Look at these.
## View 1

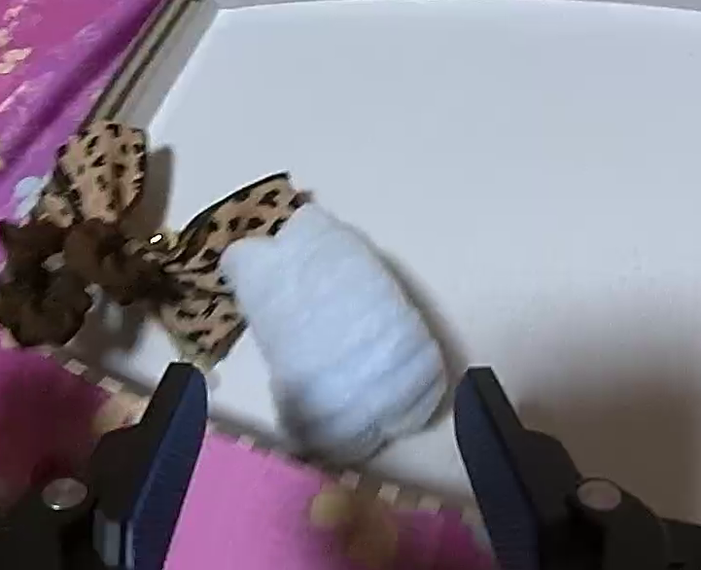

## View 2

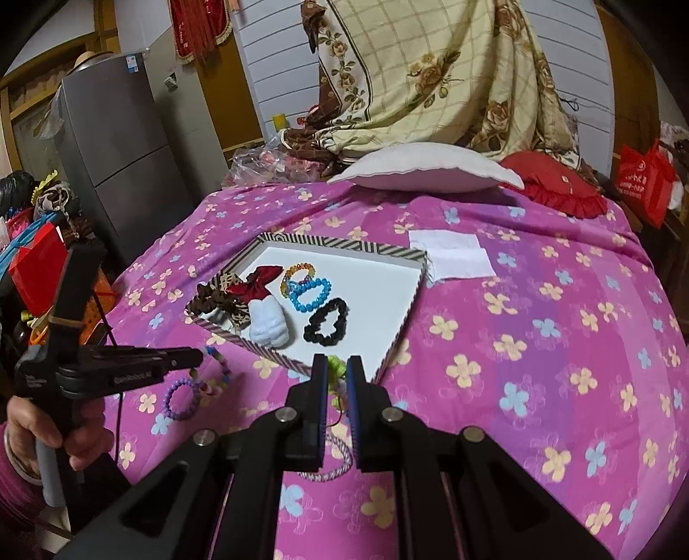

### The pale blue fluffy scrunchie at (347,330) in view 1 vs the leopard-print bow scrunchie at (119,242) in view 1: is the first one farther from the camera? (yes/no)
No.

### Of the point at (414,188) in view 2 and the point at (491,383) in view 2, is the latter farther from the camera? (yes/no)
No.

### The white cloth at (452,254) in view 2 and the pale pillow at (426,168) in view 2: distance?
About 208 mm.

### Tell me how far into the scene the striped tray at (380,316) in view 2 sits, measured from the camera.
Estimated at 344 mm.

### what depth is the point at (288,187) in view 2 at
Its depth is about 836 mm.

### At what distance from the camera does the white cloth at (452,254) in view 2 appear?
Roughly 392 mm from the viewpoint.

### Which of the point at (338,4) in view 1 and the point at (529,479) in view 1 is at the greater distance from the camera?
Probably the point at (338,4) in view 1.

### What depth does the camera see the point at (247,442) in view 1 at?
199 mm.

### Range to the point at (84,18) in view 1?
Maybe 408 mm.

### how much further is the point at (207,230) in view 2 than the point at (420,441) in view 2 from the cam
My estimate is 649 mm.

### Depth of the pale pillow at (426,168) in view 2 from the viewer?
Roughly 469 mm.

